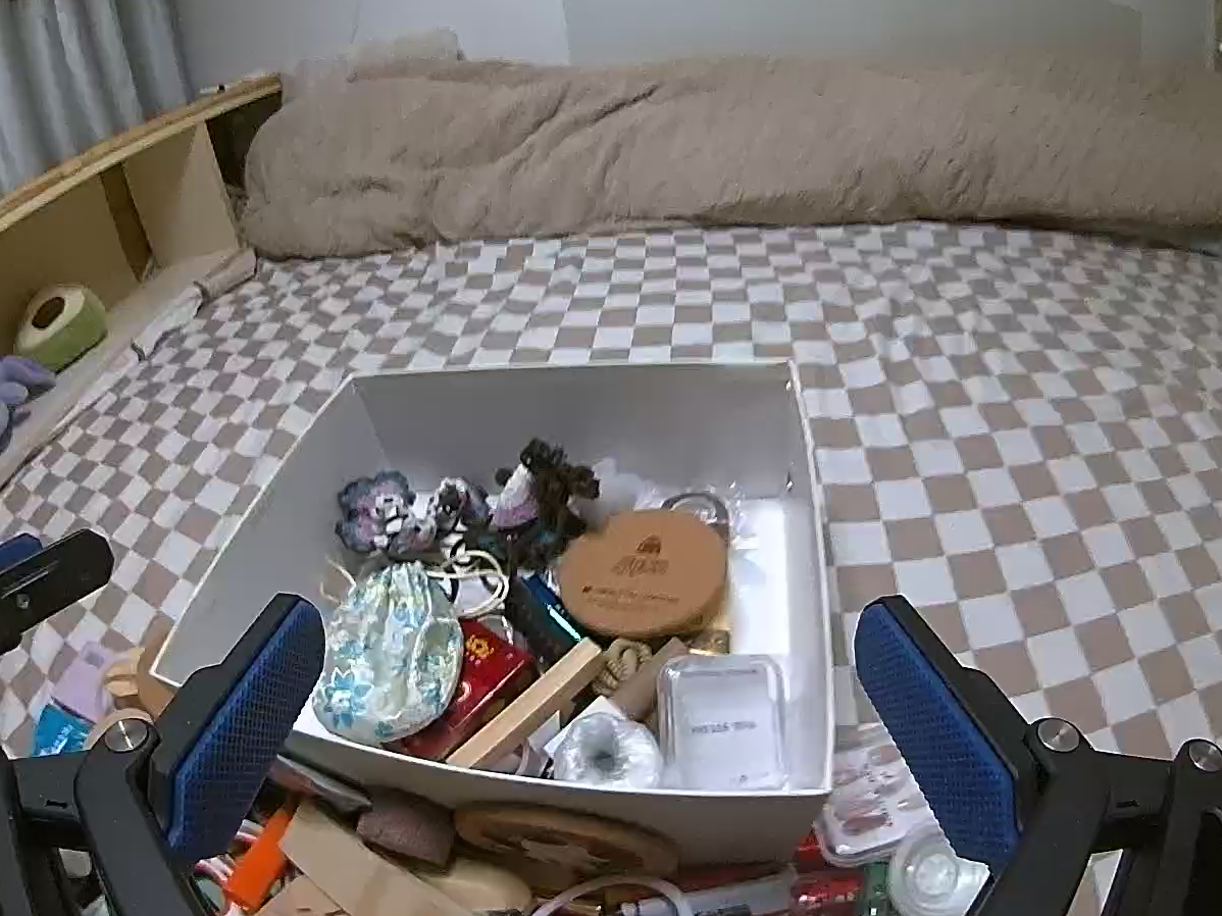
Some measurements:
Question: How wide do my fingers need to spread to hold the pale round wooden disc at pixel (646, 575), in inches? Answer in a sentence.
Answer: The pale round wooden disc at pixel (646, 575) has a width of 3.7 inches.

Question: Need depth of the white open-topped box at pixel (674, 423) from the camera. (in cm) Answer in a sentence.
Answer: In camera coordinates, the white open-topped box at pixel (674, 423) has a depth of 40.2 centimetres.

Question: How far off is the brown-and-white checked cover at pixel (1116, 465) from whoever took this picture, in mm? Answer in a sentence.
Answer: Seen from the camera, the brown-and-white checked cover at pixel (1116, 465) lies at a depth of 379 millimetres.

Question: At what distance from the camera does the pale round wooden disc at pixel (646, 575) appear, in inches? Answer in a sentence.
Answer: Along the camera's viewing axis, the pale round wooden disc at pixel (646, 575) is 13.3 inches out.

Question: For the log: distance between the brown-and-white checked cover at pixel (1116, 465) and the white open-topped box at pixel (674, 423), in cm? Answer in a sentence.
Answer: The distance separating the brown-and-white checked cover at pixel (1116, 465) and the white open-topped box at pixel (674, 423) is roughly 37.5 centimetres.

